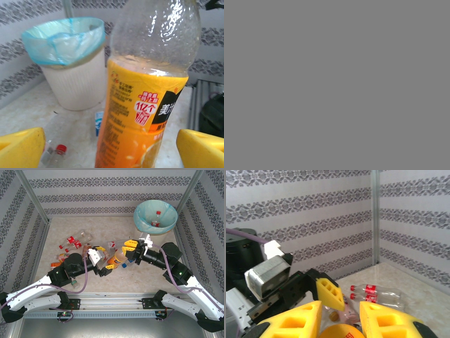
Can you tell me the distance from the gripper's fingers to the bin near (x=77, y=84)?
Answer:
0.385 meters.
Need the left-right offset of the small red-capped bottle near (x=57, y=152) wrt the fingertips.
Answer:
0.149 meters to the left.
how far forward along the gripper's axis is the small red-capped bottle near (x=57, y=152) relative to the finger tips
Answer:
0.194 meters.
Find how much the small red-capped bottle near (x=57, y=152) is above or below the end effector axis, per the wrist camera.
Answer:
0.270 meters down.
